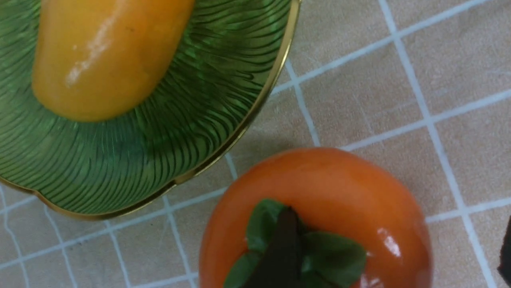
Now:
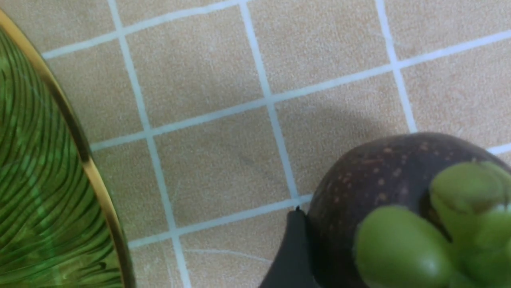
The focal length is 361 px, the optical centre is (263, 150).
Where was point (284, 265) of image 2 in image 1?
on the gripper
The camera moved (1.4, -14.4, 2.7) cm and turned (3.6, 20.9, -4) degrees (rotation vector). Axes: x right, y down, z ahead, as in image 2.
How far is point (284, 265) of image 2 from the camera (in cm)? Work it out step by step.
Match in image 1: it moves with the camera, so can't triangulate
Depth by eye ≈ 8.6 cm
